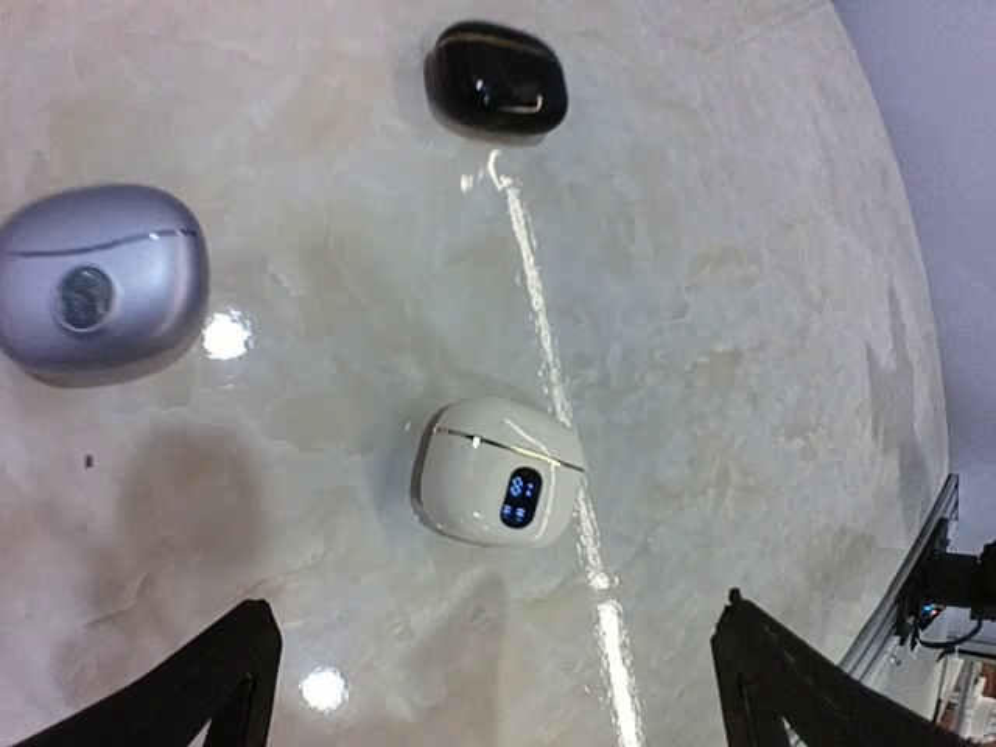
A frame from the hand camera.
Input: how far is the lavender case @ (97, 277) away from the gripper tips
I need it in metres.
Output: 0.119
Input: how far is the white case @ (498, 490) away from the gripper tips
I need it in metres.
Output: 0.061
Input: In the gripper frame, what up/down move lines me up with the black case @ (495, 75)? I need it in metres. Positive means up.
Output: 0.109
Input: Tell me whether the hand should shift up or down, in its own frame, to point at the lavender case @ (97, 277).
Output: up
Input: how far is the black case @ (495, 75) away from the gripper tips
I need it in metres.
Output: 0.174
